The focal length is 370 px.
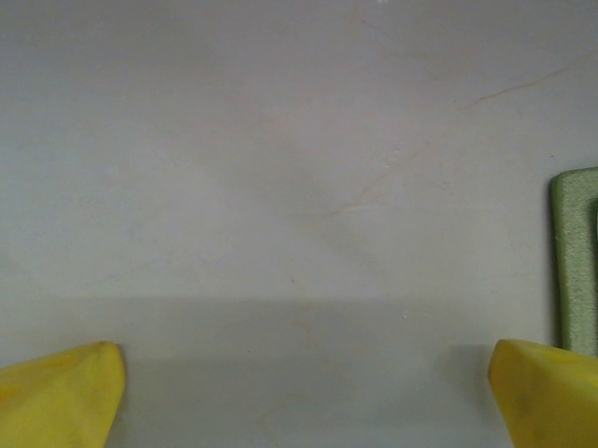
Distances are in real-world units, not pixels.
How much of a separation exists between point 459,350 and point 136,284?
0.09m

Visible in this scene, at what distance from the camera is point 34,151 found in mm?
89

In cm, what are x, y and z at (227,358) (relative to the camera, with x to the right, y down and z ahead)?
(-1.9, 3.6, 9.7)

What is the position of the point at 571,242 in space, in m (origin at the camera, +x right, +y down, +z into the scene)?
(0.072, 0.005, 0.096)

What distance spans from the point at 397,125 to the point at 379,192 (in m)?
0.02

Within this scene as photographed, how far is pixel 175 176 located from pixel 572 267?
10.6 centimetres

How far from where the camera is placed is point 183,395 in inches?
3.82

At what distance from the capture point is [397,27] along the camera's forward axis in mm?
91

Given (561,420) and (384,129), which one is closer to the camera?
(561,420)

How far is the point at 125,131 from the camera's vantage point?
0.293ft

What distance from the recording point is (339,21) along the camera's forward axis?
0.294 ft

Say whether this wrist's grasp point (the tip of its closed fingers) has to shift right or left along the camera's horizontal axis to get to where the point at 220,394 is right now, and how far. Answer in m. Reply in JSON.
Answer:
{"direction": "left", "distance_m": 0.023}

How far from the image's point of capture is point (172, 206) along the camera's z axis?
9.2 centimetres

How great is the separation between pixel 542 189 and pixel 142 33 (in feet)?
0.36

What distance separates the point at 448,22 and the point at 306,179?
2.09 inches

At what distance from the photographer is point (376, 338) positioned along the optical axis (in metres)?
0.10

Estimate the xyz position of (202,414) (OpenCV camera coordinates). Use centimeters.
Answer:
(-2.6, 5.2, 9.8)

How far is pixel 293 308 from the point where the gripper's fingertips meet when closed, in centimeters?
1.3

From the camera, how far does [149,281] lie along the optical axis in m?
0.09

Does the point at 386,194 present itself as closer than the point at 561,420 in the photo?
No

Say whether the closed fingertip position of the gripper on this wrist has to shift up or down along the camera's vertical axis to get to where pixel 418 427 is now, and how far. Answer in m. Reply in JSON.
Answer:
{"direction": "down", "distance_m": 0.022}

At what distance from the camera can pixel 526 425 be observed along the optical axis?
0.08 meters

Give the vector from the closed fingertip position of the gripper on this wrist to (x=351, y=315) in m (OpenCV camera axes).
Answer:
(0.012, -0.010, 0.004)

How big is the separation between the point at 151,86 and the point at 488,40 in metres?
0.09

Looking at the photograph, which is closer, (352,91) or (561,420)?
(561,420)
